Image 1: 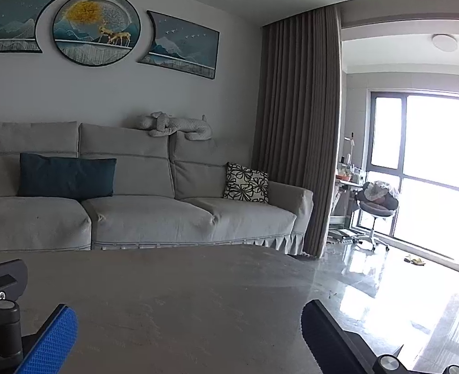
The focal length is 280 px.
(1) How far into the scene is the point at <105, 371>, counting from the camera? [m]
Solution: roughly 0.28 metres
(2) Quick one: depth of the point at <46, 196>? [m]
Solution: roughly 1.41 metres
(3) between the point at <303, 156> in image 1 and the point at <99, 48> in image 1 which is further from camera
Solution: the point at <303, 156> in image 1
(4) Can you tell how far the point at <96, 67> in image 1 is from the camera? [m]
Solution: roughly 1.93 metres
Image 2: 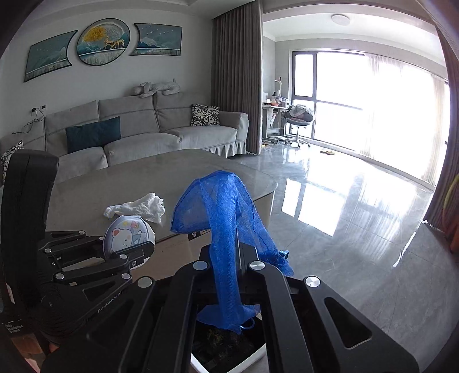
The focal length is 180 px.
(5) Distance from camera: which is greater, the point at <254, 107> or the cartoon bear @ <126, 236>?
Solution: the point at <254, 107>
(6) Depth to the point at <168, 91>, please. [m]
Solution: roughly 1.92 metres
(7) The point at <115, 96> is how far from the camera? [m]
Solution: roughly 1.65 metres
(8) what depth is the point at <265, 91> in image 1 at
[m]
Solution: roughly 2.88 metres
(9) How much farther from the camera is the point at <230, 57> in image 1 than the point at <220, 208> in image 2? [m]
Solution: 2.60 metres
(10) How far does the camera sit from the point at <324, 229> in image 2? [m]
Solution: roughly 0.99 metres
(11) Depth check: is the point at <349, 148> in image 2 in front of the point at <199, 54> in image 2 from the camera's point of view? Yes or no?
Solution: no
